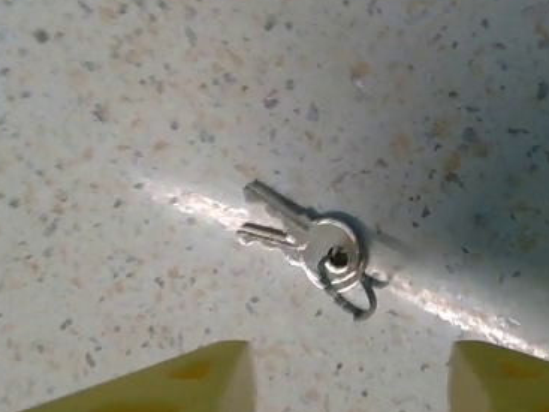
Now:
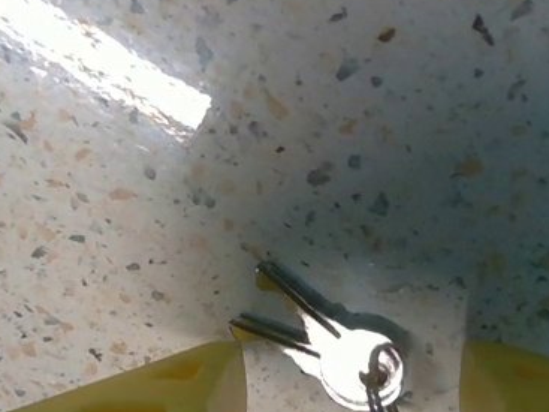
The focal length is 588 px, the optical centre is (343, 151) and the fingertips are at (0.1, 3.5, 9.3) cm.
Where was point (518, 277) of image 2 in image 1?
[421, 149]
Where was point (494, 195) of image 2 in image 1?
[383, 86]
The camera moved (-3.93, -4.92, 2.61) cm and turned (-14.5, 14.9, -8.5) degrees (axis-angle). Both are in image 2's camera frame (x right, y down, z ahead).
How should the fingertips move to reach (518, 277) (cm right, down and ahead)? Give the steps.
Match in image 1: (421, 149)
Lens distortion: small
Without the rotation = (421, 149) rotated by (14.5, -14.9, 8.5) degrees = (278, -3)
Disparity in y = -3 - 277 = -280 px
Pixels from centre = -3 - 151 = -154 px
Depth = (focal length × move down - pixels from centre × move ahead) / disparity = (588 × (-4.92) - (-154) × 2.61) / (-280) = (-2892.96 - (-401.94)) / (-280) = -2491.02 / (-280) = 8.9 cm
Right of the camera = (x - centre x) × depth / focal length = (518 - 343) × 8.9 / 588 = 2.6 cm
Down from the camera = (y - centre y) × depth / focal length = (277 - 151) × 8.9 / 588 = 1.9 cm
Offset = (right, down, depth) - fingertips = (2.6, 1.9, 8.9) - (0.1, 3.5, 9.3) = (2.5, -1.6, -0.4) cm
Between the fingers? maybe
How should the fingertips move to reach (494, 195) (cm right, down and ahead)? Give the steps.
Match in image 1: (383, 86)
Lens distortion: small
Without the rotation = (383, 86) rotated by (14.5, -14.9, 8.5) degrees = (248, -79)
Disparity in y = -79 - 195 = -274 px
Pixels from centre = -79 - 151 = -230 px
Depth = (focal length × move down - pixels from centre × move ahead) / disparity = (588 × (-4.92) - (-230) × 2.61) / (-274) = (-2892.96 - (-600.3)) / (-274) = -2292.66 / (-274) = 8.4 cm
Right of the camera = (x - centre x) × depth / focal length = (494 - 343) × 8.4 / 588 = 2.2 cm
Down from the camera = (y - centre y) × depth / focal length = (195 - 151) × 8.4 / 588 = 0.6 cm
Offset = (right, down, depth) - fingertips = (2.2, 0.6, 8.4) - (0.1, 3.5, 9.3) = (2.1, -2.9, -0.9) cm
Between the fingers? no
